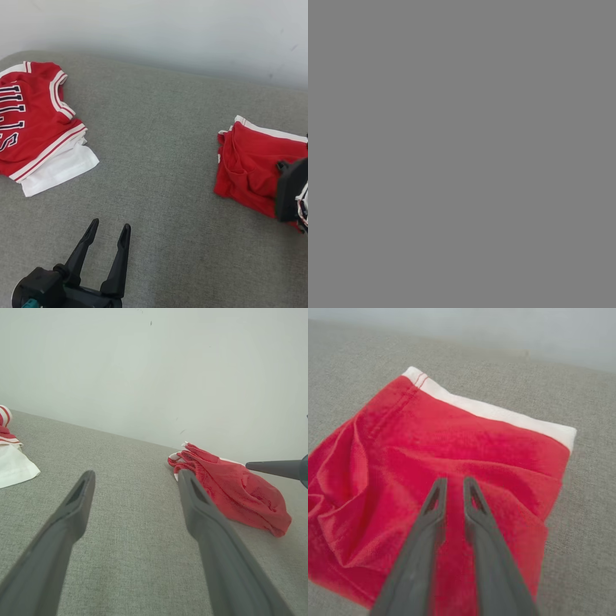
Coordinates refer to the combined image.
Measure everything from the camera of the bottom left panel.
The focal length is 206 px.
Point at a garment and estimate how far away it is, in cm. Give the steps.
Location: (236, 501)
Endpoints: (176, 453), (288, 526)
Size in the image = sqrt((288 - 176)^2 + (526 - 453)^2) = 134 px
Actual size: about 19.3 cm
Distance from the camera = focal length * actual size / size in the image = 206 * 19.3 / 134 = 29.7 cm
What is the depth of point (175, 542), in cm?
23.7
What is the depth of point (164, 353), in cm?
53.2
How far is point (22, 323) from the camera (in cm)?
47.6
